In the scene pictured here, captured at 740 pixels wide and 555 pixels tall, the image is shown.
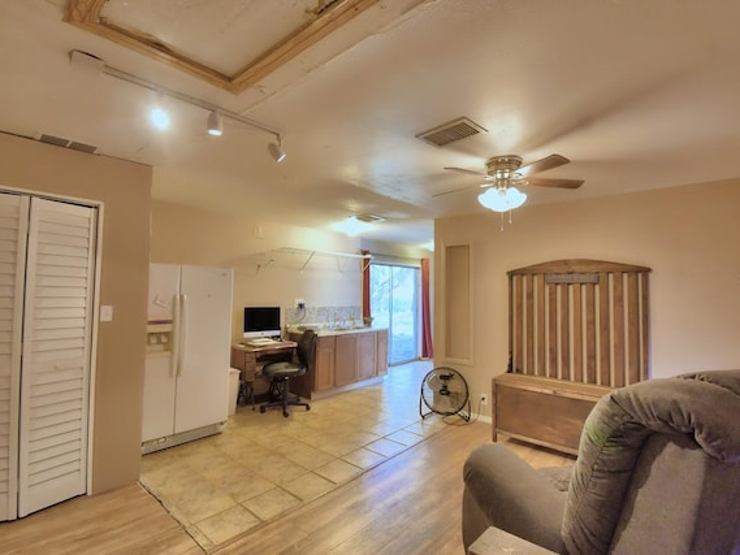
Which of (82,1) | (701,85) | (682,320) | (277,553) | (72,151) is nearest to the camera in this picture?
(82,1)

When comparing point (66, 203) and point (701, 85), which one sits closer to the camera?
point (701, 85)

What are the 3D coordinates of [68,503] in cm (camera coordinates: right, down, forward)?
(-200, 150, 255)

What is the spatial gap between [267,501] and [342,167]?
2.42 meters

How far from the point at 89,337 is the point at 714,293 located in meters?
4.74

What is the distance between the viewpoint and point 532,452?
3346mm

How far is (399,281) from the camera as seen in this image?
760 centimetres

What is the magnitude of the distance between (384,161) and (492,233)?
6.54 feet

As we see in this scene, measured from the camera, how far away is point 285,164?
2.80 m

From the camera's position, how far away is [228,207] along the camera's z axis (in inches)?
168

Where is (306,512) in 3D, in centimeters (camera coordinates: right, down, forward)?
(-41, 153, 245)

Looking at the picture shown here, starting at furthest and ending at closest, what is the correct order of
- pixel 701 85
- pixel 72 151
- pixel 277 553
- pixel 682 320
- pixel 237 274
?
pixel 237 274
pixel 682 320
pixel 72 151
pixel 277 553
pixel 701 85

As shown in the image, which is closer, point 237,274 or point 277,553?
point 277,553

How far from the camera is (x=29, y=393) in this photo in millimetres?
2395

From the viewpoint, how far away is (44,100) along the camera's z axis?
1.94 metres

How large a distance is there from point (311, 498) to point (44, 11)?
2.86m

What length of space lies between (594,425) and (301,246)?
15.8ft

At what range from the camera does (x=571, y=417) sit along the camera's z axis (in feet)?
10.3

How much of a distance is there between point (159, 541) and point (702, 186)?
4603 millimetres

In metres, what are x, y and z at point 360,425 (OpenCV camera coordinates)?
(-0.09, 1.60, 4.06)

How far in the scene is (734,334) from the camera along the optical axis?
2.85 metres

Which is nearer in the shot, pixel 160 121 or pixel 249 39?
pixel 249 39

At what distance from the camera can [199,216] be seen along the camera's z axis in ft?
14.6
